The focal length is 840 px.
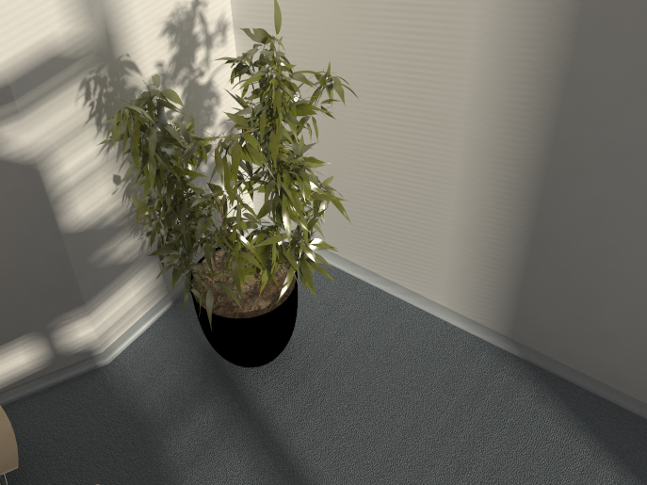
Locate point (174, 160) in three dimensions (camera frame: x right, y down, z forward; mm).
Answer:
(-396, -218, 2212)

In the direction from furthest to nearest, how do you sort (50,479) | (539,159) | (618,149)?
(50,479), (539,159), (618,149)

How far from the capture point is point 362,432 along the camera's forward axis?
2.49 metres

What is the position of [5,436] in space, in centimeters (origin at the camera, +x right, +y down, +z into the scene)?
(-91, 56, 235)

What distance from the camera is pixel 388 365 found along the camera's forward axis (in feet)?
8.76

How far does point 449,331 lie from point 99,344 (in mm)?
1145

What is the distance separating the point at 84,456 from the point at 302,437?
2.15 feet

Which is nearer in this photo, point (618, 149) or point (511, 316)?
point (618, 149)

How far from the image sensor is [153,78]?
208cm

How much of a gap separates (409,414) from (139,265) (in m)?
0.98

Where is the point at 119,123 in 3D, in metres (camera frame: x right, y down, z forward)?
(-0.50, -0.29, 2.02)

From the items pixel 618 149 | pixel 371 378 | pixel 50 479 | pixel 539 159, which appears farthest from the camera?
pixel 371 378

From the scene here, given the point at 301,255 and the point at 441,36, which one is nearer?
the point at 441,36

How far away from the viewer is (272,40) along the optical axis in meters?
2.11

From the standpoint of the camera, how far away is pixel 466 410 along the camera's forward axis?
2.54m

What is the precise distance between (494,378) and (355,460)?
1.74 feet

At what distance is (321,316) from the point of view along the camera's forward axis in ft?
9.27

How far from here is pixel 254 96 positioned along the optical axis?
2.05 metres

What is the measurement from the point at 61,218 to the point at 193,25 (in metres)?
0.68

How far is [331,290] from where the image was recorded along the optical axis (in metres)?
2.91

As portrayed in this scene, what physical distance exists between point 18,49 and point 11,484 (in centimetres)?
125

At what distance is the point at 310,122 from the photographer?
105 inches

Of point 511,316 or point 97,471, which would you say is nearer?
point 97,471
